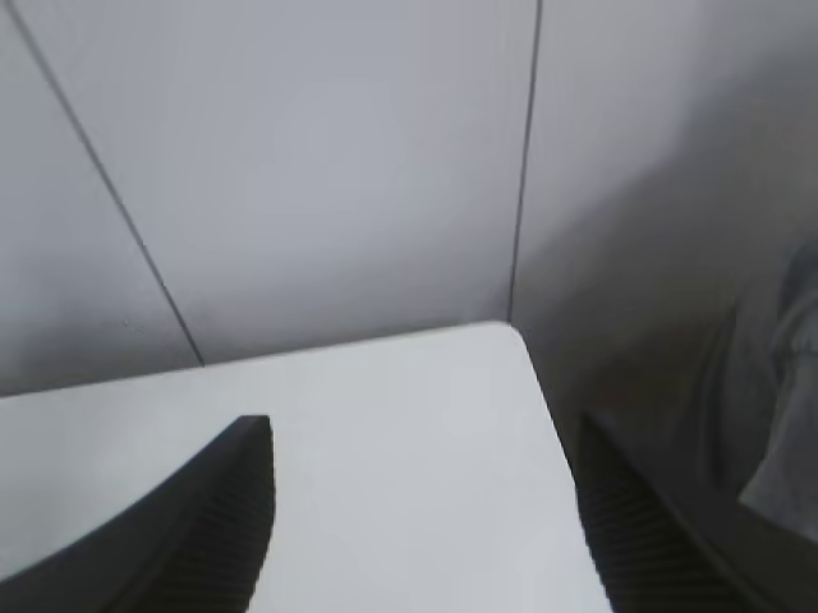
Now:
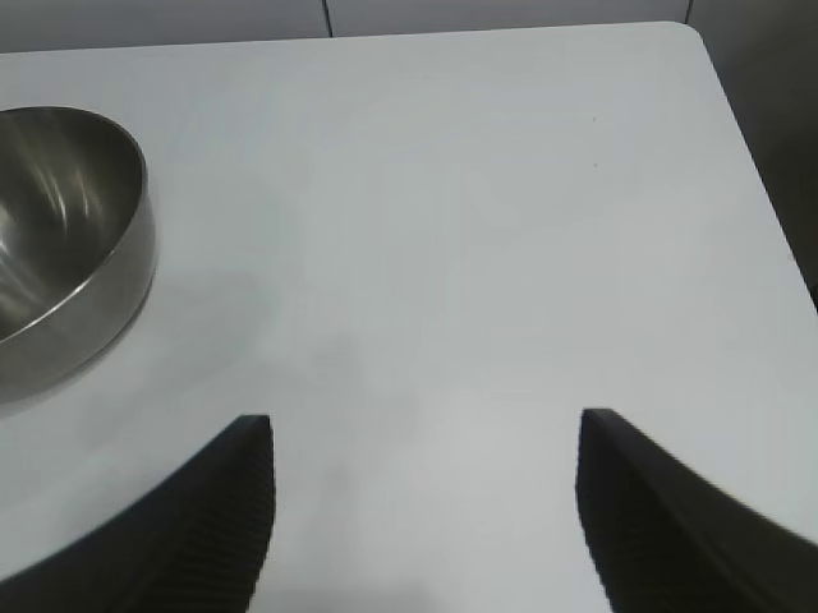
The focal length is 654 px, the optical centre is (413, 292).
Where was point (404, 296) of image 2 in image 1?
out of view
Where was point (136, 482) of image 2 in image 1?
out of view
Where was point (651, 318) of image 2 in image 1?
out of view
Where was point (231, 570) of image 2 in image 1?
on the gripper
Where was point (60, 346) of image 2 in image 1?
out of view
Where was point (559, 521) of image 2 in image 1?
out of view
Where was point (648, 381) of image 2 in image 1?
out of view
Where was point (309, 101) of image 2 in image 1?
[140, 459]
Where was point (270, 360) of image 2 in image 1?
out of view
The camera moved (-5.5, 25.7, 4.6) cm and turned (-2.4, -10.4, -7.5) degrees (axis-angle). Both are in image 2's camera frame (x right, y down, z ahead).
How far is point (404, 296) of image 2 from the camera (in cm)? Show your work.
In image 1: out of view, so can't triangulate
Estimated depth ≈ 40.9 cm
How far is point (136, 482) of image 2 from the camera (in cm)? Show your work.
In image 1: out of view, so can't triangulate
Estimated depth ≈ 33.3 cm
